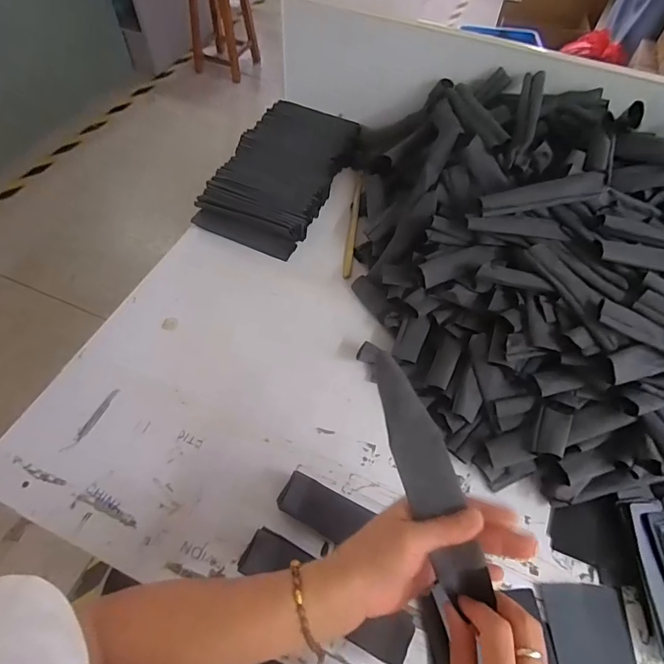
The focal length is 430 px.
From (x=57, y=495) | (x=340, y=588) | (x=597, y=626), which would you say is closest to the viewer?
(x=340, y=588)

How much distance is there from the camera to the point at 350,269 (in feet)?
2.461

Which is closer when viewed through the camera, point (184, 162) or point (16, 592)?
point (16, 592)

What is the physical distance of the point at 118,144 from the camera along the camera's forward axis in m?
2.048

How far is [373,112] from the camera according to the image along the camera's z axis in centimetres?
88.6

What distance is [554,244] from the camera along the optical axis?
1.998ft

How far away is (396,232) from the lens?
0.705 metres

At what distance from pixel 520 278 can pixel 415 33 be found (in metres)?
0.506

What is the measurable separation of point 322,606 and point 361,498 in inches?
8.50

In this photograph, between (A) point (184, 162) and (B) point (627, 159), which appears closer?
(B) point (627, 159)

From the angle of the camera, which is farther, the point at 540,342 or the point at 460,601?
the point at 540,342

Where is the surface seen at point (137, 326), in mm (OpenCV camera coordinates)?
(-301, -9, 667)

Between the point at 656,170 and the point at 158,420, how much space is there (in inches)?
30.12

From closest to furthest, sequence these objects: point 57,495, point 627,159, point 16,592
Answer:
point 16,592
point 57,495
point 627,159

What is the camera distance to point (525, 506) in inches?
21.67

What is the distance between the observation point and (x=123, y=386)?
2.024ft

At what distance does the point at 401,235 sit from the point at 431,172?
0.106 m

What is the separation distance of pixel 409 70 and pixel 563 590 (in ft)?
2.808

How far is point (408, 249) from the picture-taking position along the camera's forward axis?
680 millimetres

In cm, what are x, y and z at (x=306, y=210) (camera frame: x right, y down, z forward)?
(-4.5, -21.6, 76.3)

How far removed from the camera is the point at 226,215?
31.06 inches

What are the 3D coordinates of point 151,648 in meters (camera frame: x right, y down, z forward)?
(-0.138, 0.242, 0.329)

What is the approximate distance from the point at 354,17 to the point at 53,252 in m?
1.813
